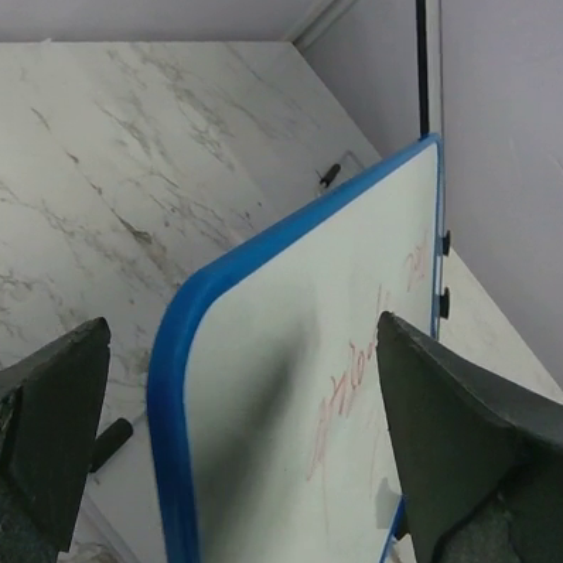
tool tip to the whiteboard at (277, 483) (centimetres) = 4
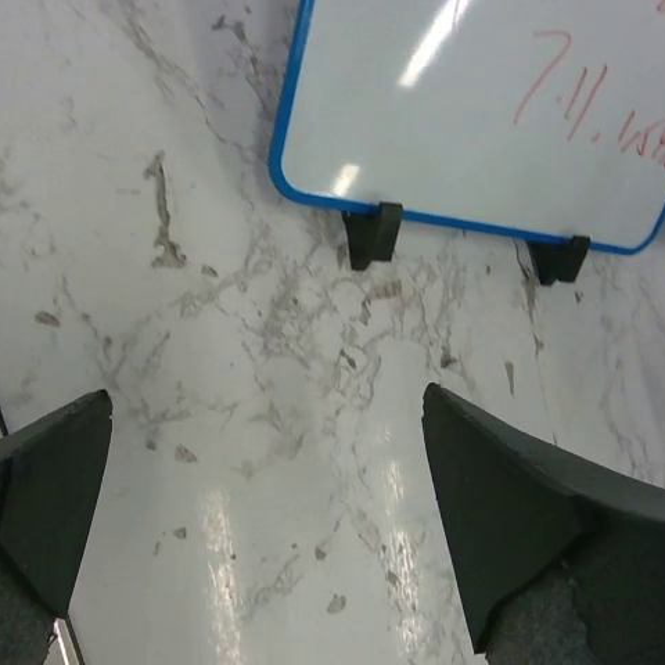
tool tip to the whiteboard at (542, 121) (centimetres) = 26
